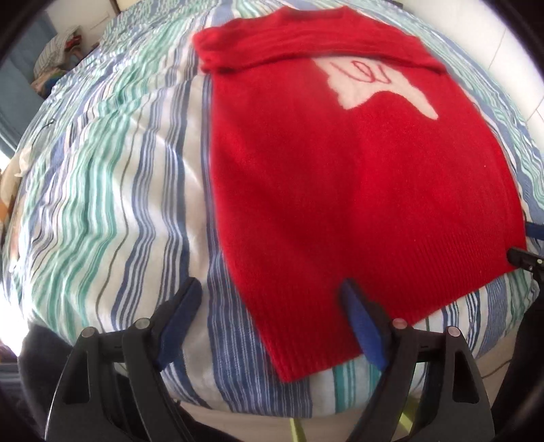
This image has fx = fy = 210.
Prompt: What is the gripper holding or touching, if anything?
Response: The dark gripper fingers seem to be at the edges of the red cloth, touching or pinching it.

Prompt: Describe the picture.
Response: A red garment with a pale patch lies on a rumpled striped cover in white, blue and green, with dark gripper fingers at its near and right edges.

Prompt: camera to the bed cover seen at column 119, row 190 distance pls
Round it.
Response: 6 inches

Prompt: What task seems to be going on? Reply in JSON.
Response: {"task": "folding or spreading out a red garment on a bed"}

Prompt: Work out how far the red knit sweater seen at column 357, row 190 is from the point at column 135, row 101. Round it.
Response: 11 inches

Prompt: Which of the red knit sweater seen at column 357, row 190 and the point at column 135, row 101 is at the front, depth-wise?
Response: The red knit sweater seen at column 357, row 190

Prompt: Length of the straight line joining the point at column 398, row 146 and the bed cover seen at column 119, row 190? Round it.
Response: 9 inches

